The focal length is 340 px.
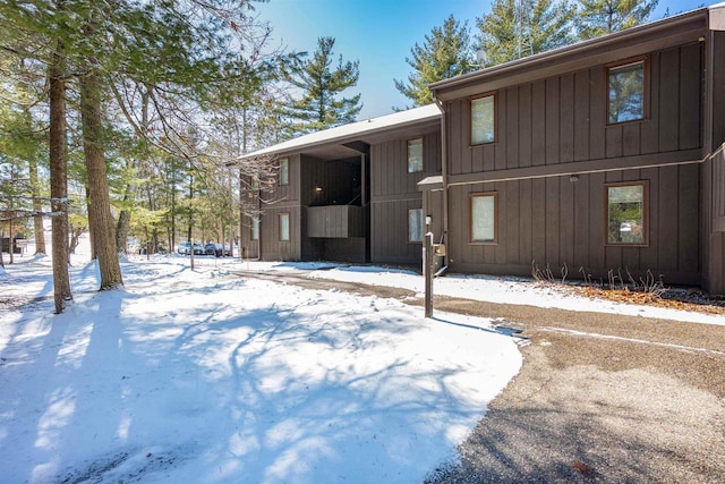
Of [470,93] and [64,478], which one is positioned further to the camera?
[470,93]

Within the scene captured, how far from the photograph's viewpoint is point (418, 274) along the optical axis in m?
9.52

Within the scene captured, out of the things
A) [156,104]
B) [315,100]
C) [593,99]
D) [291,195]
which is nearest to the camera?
[156,104]

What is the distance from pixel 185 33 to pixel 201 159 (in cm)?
354

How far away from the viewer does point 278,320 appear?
4.82 metres

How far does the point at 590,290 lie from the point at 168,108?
8.13 metres

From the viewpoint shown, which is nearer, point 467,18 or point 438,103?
point 438,103

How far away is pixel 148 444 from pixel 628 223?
28.7ft

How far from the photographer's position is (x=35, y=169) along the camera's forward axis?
1137cm

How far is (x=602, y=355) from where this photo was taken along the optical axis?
11.4 ft

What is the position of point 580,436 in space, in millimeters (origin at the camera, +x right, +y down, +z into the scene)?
(1369, 1223, 2162)

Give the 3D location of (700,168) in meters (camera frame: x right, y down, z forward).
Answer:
(6.32, -1.38, 6.44)

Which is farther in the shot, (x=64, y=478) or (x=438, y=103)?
(x=438, y=103)

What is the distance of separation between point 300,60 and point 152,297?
4.88 meters

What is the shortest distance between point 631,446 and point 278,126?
239 inches

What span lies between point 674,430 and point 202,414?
10.3ft

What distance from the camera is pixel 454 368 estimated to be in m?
3.17

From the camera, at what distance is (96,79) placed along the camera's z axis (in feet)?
15.0

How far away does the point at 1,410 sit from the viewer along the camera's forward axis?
8.04 ft

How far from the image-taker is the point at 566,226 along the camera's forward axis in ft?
25.8

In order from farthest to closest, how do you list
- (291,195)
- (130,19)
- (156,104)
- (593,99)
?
(291,195) → (593,99) → (156,104) → (130,19)

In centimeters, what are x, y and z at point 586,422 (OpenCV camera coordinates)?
(151, 121, 232)

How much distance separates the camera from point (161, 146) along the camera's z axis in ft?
20.2
